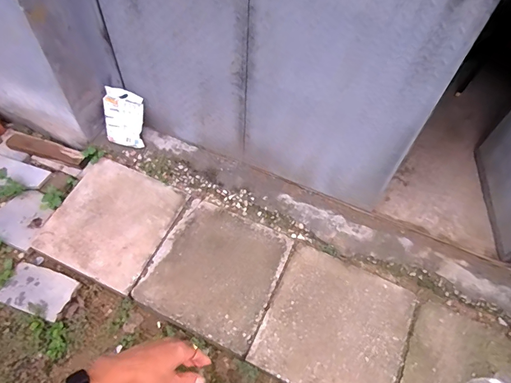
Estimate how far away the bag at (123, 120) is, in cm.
166.0
